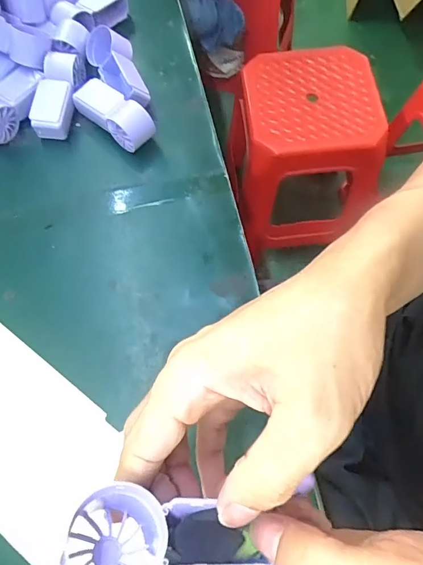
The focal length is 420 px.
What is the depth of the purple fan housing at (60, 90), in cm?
43.5
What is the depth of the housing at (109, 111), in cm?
42.9
